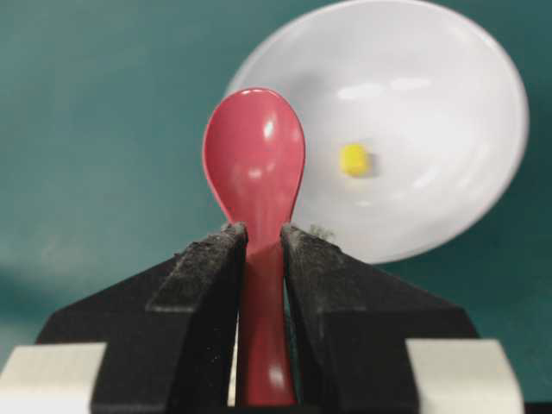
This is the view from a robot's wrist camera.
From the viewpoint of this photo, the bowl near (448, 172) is 308 mm away.
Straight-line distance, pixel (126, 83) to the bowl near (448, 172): 239 mm.
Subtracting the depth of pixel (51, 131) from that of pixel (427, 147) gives -82 mm.
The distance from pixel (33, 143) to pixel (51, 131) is 16 mm.
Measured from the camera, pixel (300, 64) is 333 mm away.
